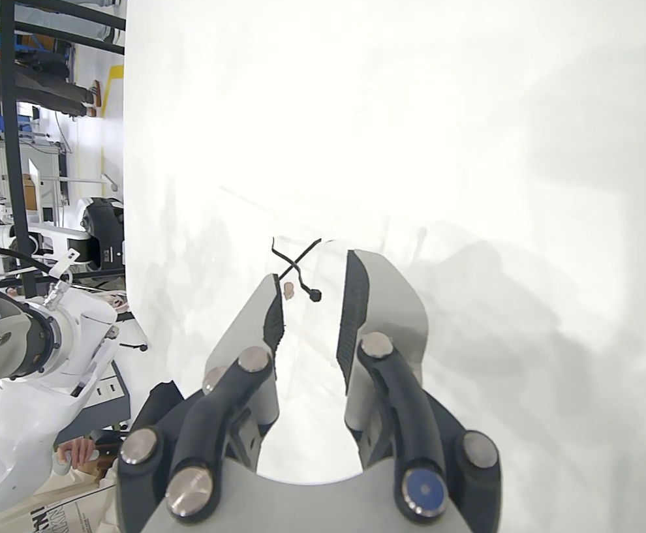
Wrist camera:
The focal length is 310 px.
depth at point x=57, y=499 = 83.9cm
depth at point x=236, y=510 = 5.7cm
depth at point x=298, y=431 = 23.2cm
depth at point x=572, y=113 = 9.3cm
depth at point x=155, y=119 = 33.7cm
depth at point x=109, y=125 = 185.7cm
